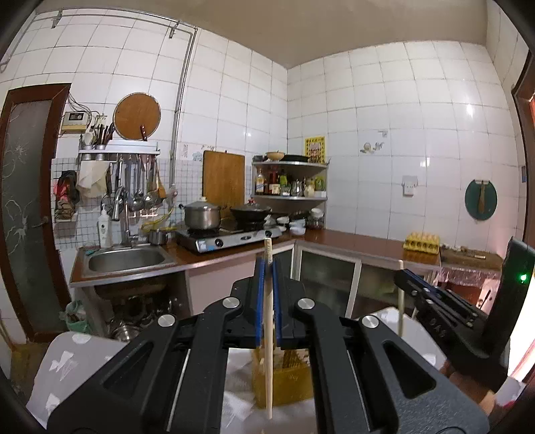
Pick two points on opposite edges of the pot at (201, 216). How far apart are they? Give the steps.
Physical size ≈ 18.8 cm
Edges: (198, 200), (206, 229)
Size in the image = √((206 − 198)² + (229 − 200)²) = 30 px
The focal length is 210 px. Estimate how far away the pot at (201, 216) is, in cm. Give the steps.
Depth = focal length × physical size / size in the image = 210 × 18.8 / 30 = 131.6 cm
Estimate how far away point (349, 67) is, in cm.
167.2
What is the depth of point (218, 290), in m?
1.181
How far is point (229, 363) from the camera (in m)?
0.369
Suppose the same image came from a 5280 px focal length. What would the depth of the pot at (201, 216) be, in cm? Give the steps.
Depth = focal length × physical size / size in the image = 5280 × 18.8 / 30 = 3308.8 cm
